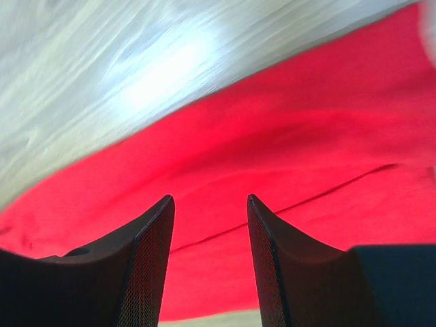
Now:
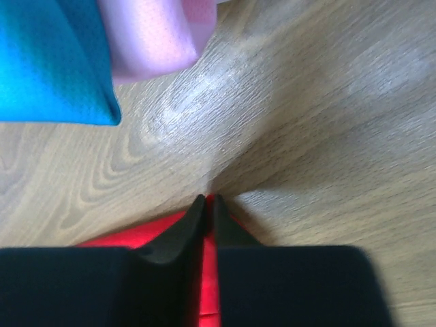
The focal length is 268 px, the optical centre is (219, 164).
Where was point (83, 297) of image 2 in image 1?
on the gripper
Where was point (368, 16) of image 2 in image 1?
out of view
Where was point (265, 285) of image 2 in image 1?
on the gripper
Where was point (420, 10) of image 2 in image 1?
out of view
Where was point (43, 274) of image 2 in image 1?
on the gripper
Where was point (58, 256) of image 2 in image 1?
on the gripper
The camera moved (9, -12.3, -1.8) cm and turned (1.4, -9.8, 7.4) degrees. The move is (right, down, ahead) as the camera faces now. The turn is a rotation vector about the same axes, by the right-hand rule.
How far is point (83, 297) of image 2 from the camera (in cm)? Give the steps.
Match in image 1: it moves with the camera, so can't triangulate
Estimated depth ≈ 3.1 cm
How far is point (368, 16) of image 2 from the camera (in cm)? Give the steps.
Match in image 1: out of view, so can't triangulate
Estimated depth ≈ 9.0 cm
